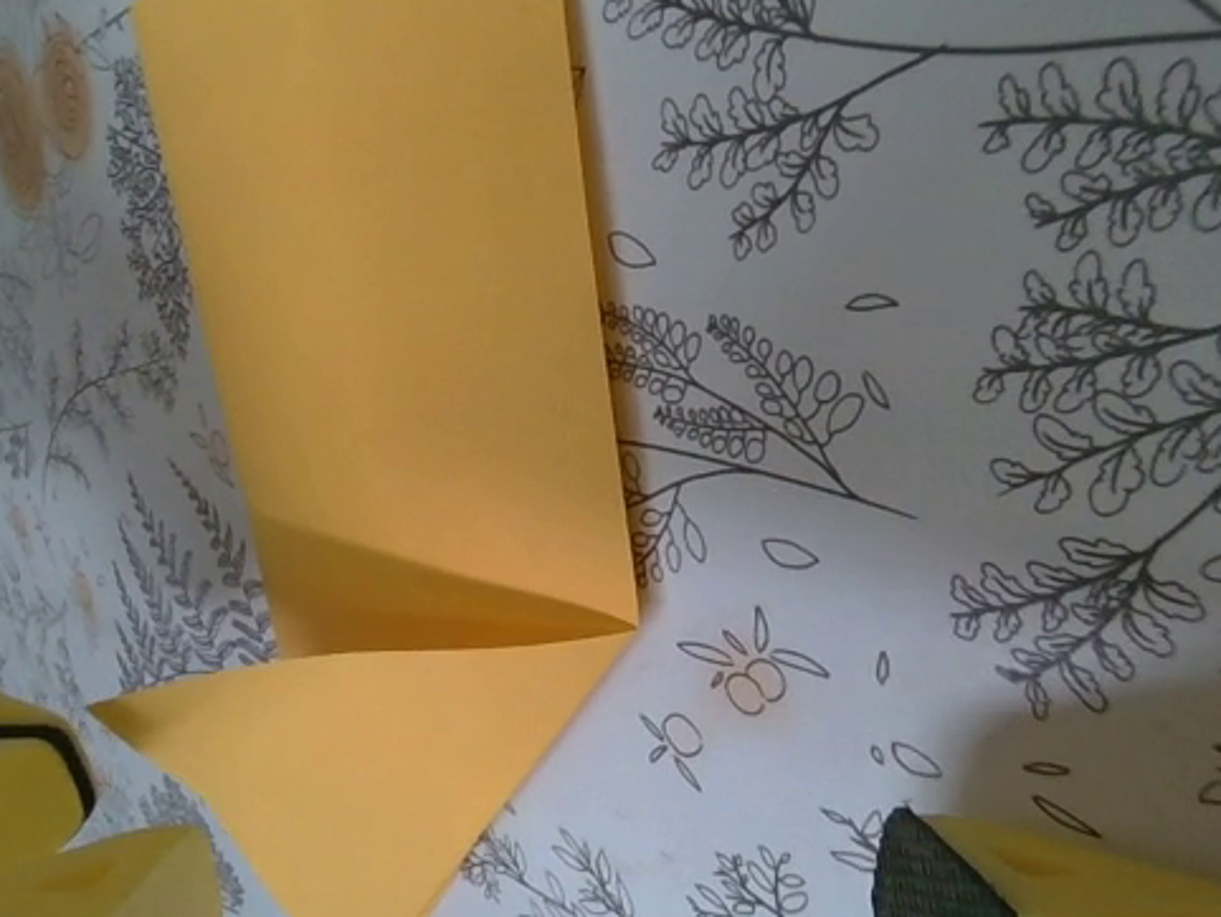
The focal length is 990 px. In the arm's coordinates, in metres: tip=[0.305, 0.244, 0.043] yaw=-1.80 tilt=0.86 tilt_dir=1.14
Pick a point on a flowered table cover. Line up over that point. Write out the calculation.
Flowered table cover: at (966, 160)
Going straight down, the gripper lands at: (753, 747)
Gap right in the image ≈ 0.019 m
Gap up in the image ≈ 0.063 m
Image right, in the arm's axes = (cos(yaw), sin(yaw)) = (cos(-1.80), sin(-1.80)) = (-0.227, -0.974)
Image up, in the arm's axes = (-sin(yaw), cos(yaw)) = (0.974, -0.227)
Move = gap right × image right + gap up × image up = 0.019 × (-0.227, -0.974) + 0.063 × (0.974, -0.227) = (0.057, -0.033) m
New position = tip + move = (0.305, 0.244) + (0.057, -0.033) = (0.362, 0.211) m
Length of the move = √(0.057² + (-0.033)²) = 0.066 m
Already lined up (within 0.02 m)? 0.066 ≥ 0.02, so no
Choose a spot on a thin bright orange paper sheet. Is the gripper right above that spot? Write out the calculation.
Thin bright orange paper sheet: at (358, 51)
Going straight down, the gripper lands at: (753, 747)
Gap right in the image ≈ -0.061 m
Gap up in the image ≈ 0.079 m
Image right, in the arm's axes = (cos(yaw), sin(yaw)) = (cos(-1.80), sin(-1.80)) = (-0.227, -0.974)
Image up, in the arm's axes = (-sin(yaw), cos(yaw)) = (0.974, -0.227)
Move = gap right × image right + gap up × image up = -0.061 × (-0.227, -0.974) + 0.079 × (0.974, -0.227) = (0.091, 0.041) m
New position = tip + move = (0.305, 0.244) + (0.091, 0.041) = (0.396, 0.285) m
Length of the move = √(0.091² + 0.041²) = 0.100 m
Lined up (within 0.02 m)? 0.100 ≥ 0.02, so no
